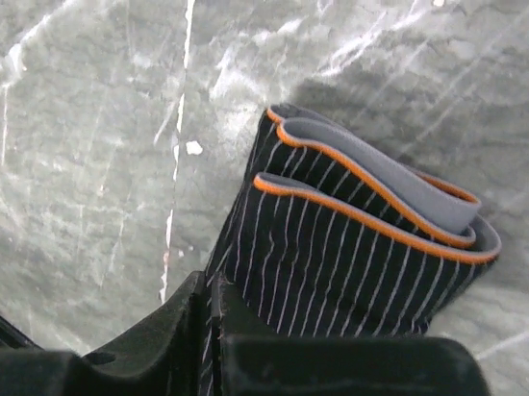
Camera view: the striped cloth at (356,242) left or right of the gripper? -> Compared with the jaws, the striped cloth at (356,242) is off to the right.
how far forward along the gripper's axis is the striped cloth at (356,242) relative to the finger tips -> Counting only the direction the gripper points, the striped cloth at (356,242) is ahead of the jaw tips by 6 mm.
